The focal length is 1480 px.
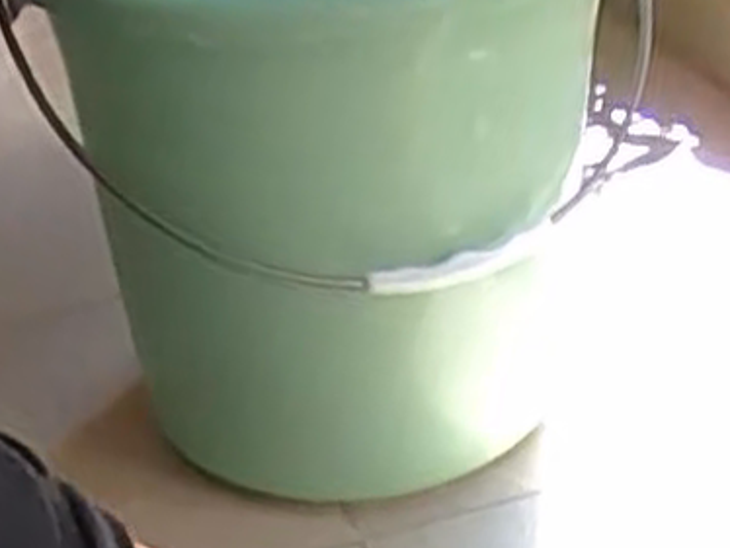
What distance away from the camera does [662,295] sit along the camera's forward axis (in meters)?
1.06

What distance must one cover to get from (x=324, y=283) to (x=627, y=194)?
485mm

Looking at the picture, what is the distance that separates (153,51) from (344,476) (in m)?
0.28

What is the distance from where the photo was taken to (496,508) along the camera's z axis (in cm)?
81.0

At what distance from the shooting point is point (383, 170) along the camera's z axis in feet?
2.27

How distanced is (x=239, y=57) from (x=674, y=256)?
0.51 m

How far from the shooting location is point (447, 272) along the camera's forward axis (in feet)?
2.36

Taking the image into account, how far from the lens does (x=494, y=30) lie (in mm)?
680

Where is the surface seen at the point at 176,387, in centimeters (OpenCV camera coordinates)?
(-10.5, 6.3, 82.2)

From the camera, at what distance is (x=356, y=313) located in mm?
735

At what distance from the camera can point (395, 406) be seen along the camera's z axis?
0.79m

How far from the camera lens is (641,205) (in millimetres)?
1121

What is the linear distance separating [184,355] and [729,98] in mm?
600

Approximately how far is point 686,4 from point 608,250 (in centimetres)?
28.9

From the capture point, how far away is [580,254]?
109.8cm

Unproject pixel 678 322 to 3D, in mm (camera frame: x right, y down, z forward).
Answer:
(218, 34, 1045)

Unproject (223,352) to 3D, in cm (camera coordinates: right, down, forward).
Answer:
(-7.4, 4.1, 76.6)

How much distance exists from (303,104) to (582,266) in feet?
1.56
